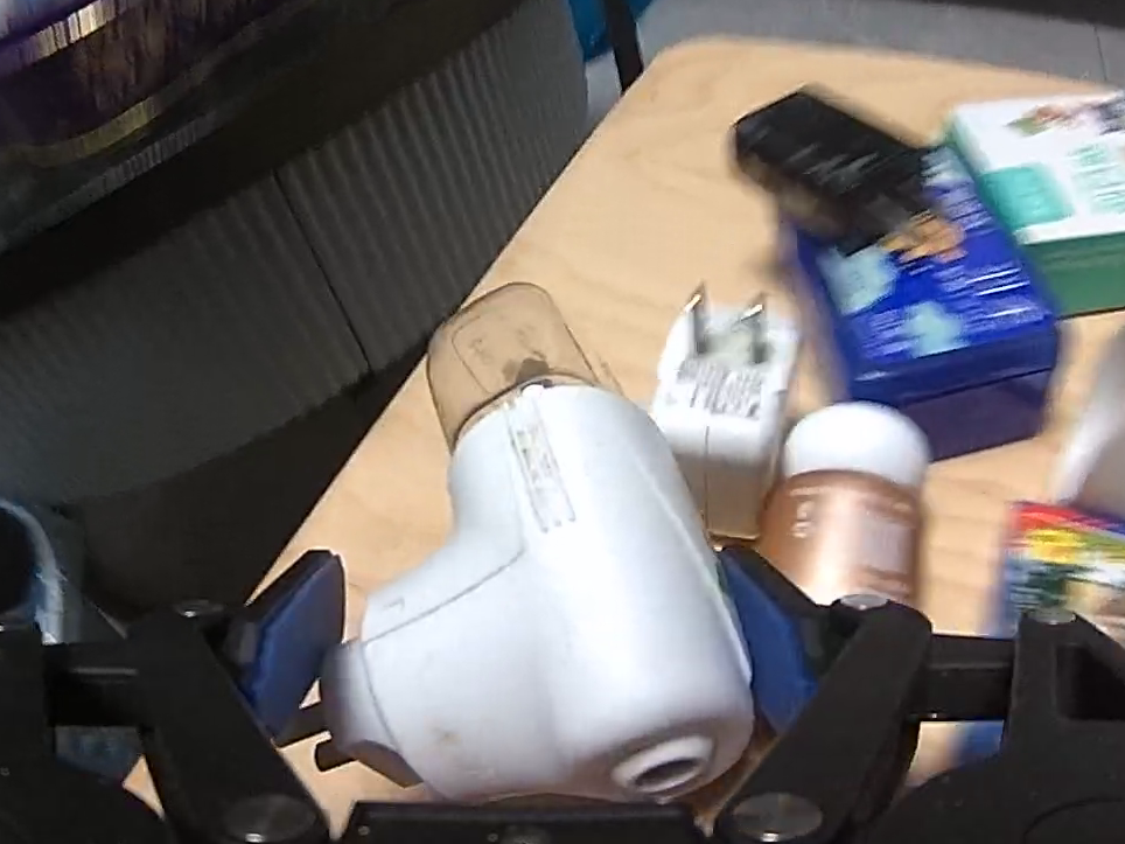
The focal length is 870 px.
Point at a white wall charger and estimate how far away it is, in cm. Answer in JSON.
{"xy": [728, 379], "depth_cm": 18.0}
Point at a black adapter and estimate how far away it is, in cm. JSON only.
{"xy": [822, 146], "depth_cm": 21.3}
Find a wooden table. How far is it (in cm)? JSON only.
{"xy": [635, 193], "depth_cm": 30.6}
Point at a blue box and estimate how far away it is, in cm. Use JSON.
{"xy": [927, 298], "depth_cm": 19.3}
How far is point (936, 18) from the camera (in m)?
1.074
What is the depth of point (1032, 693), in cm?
6.8
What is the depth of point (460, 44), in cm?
36.6
